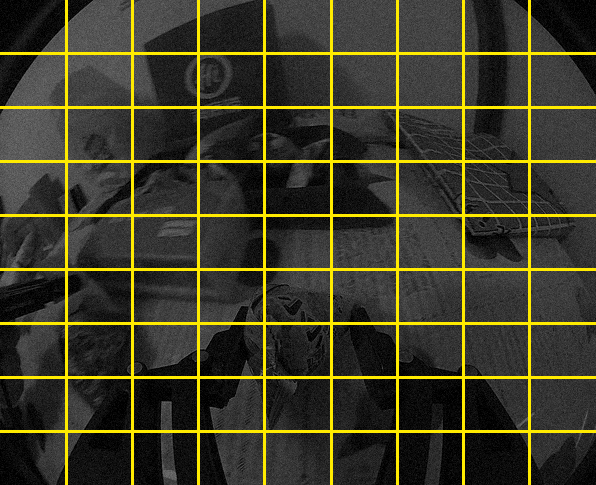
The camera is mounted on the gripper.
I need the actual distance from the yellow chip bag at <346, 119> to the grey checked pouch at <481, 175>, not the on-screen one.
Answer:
About 23.5cm.
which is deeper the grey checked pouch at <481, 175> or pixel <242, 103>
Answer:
Pixel <242, 103>.
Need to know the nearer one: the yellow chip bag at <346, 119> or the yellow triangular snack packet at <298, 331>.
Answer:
The yellow triangular snack packet.
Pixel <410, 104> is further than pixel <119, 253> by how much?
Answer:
About 25.5cm.
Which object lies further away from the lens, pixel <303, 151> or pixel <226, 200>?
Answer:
Pixel <303, 151>.
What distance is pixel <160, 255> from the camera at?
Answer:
About 12.1cm.
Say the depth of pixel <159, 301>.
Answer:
About 16.4cm.
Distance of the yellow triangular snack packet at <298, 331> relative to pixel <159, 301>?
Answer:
About 14.4cm.
